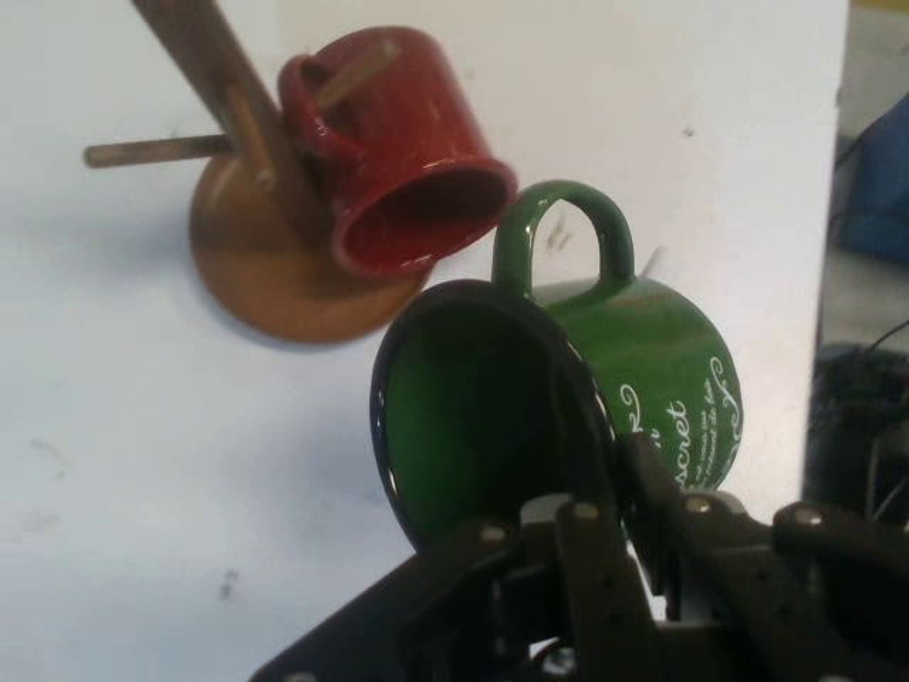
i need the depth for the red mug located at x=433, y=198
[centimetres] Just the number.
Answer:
45.9
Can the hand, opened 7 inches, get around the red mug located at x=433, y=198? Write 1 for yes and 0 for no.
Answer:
1
